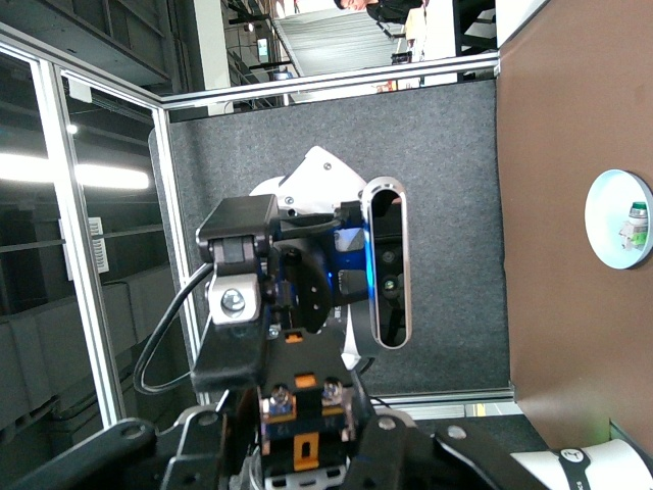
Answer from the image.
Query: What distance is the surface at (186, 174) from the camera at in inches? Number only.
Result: 61.9
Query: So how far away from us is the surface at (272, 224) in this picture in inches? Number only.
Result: 6.7
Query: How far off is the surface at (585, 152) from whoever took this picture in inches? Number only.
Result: 32.9
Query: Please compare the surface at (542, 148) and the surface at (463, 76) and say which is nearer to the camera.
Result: surface at (542, 148)
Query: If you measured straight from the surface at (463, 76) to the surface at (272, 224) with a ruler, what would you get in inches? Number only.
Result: 57.3
